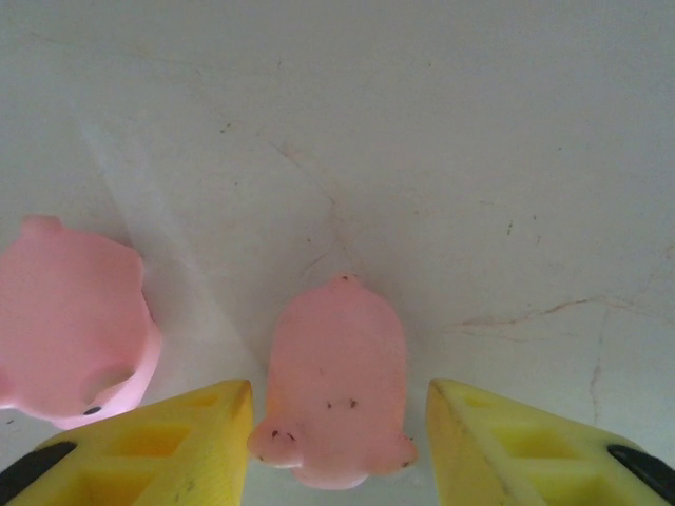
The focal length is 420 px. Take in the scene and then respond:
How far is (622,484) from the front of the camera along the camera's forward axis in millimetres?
55

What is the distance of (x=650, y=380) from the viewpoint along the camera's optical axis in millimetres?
105

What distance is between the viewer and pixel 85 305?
83mm

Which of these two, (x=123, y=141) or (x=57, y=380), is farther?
(x=123, y=141)

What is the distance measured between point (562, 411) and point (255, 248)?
3.52 inches

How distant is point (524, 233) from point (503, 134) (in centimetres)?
2.5

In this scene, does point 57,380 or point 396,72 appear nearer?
point 57,380

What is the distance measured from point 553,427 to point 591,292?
4.9 centimetres

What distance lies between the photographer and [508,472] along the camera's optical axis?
5.7cm

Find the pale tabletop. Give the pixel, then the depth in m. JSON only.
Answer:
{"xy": [476, 158], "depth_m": 0.103}

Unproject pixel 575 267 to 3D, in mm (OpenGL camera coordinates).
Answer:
(61, -4, -104)

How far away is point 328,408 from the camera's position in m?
0.08

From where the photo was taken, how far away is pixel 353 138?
10.4 cm

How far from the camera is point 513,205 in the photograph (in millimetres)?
104

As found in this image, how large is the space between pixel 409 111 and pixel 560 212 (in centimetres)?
4.6

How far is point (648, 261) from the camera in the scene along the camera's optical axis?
0.339ft

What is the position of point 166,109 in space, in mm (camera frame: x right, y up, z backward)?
(-43, 37, -105)

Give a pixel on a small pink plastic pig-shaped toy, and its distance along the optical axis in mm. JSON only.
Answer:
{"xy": [335, 385], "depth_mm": 82}
